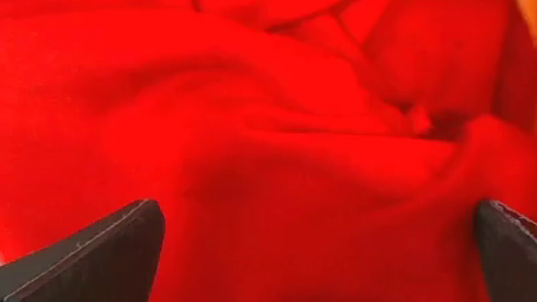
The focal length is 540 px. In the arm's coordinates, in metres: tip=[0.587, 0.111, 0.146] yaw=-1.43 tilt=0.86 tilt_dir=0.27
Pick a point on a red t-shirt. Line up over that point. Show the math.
Red t-shirt: pixel (241, 63)
Where the gripper would land: (317, 210)
Error right in the image ≈ -0.025 m
Error up in the image ≈ 0.041 m
Image right, in the arm's axes = (cos(yaw), sin(yaw)) = (cos(-1.43), sin(-1.43)) = (0.140, -0.990)
Image up, in the arm's axes = (-sin(yaw), cos(yaw)) = (0.990, 0.140)
Move = error right · image right + error up · image up = -0.025 · (0.140, -0.990) + 0.041 · (0.990, 0.140) = (0.037, 0.030) m
Goal = tip + move = (0.587, 0.111) + (0.037, 0.030) = (0.624, 0.141) m
Distance to move = √(0.037² + 0.030²) = 0.048 m
Lined up to begin with (within 0.02 m)? 0.048 ≥ 0.02, so no
